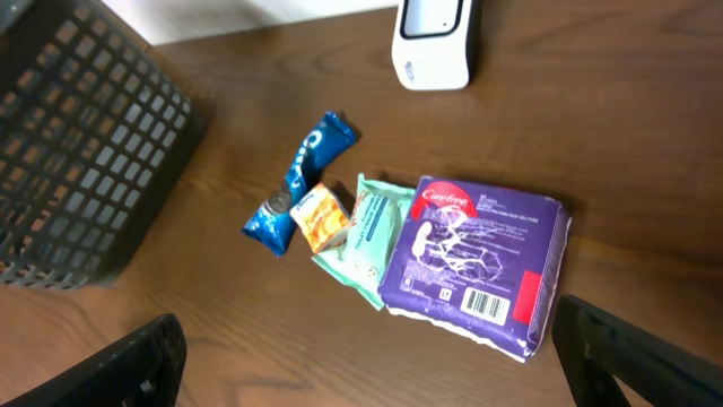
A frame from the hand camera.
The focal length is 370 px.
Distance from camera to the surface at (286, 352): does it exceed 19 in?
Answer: no
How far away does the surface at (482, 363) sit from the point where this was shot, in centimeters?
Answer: 30.2 cm
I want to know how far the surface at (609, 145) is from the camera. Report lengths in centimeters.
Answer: 33.0 cm
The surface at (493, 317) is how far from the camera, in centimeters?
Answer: 25.9 cm
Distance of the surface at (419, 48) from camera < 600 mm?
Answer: yes
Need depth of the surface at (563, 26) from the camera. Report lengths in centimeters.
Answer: 40.4 cm
